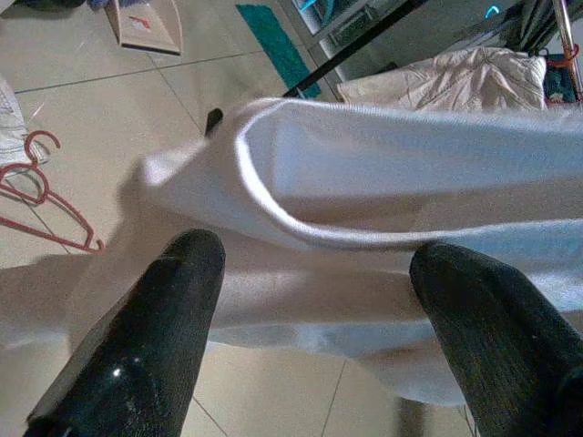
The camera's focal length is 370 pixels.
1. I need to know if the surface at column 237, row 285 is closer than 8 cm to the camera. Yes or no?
no
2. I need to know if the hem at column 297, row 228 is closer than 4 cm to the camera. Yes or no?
no
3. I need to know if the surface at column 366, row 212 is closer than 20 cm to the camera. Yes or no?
yes
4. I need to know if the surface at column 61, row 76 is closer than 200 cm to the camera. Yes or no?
yes
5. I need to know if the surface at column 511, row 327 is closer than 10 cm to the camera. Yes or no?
yes
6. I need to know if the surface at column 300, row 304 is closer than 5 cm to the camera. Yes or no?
no
